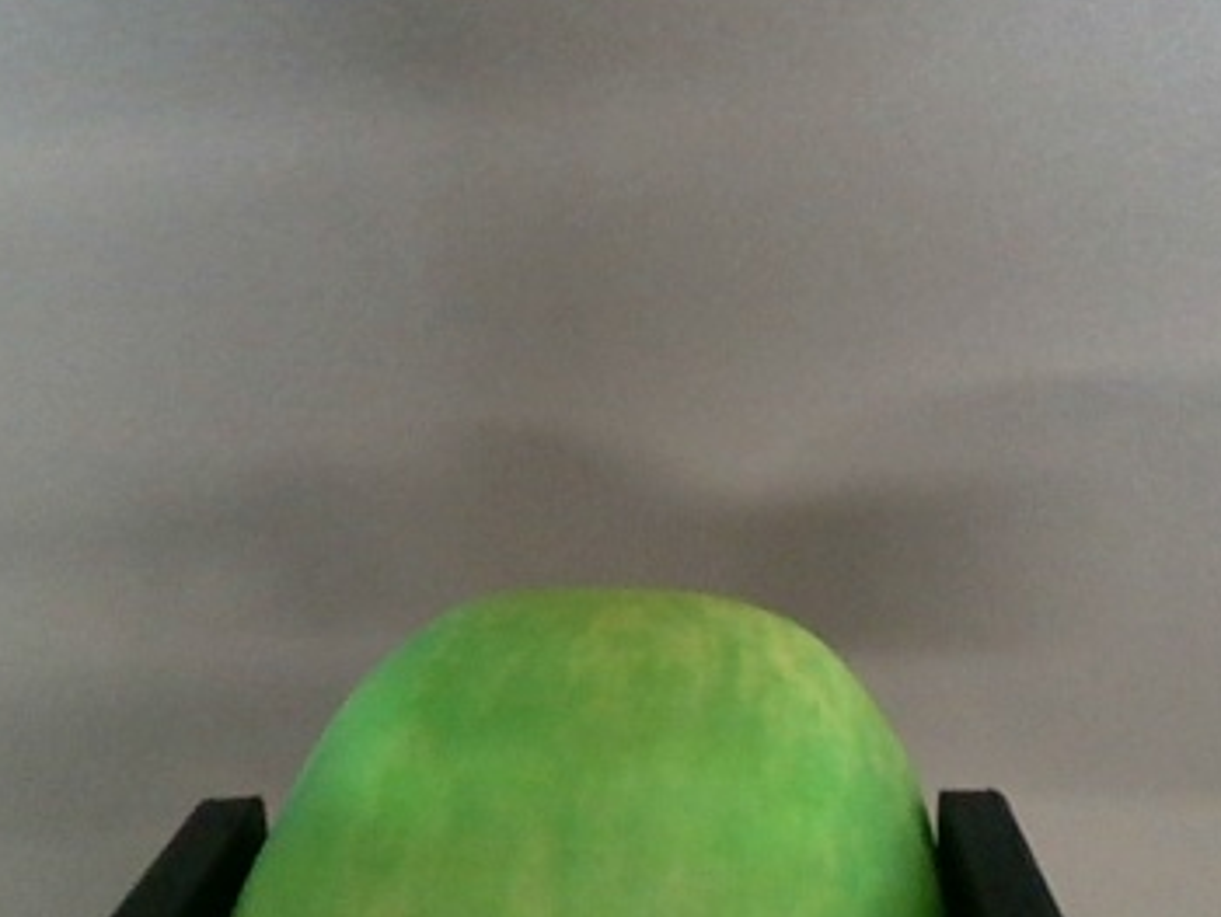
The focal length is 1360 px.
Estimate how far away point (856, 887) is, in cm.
12.0
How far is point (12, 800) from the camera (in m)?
0.259
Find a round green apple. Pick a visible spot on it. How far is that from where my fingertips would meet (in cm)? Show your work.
Where the fingertips would meet: at (602, 835), depth ~ 16.4 cm
Round green apple: at (587, 911), depth ~ 11.1 cm
Forward = object depth - fingertip depth = 11.1 - 16.4 = -5.3 cm
Right of the fingertips ~ 0.2 cm
Down from the fingertips ~ -1.3 cm
Total distance = sqrt(forward**2 + right**2 + down**2) = sqrt((-5.3)**2 + 0.2**2 + (-1.3)**2) = 5.5 cm
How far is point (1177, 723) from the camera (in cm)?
22.6
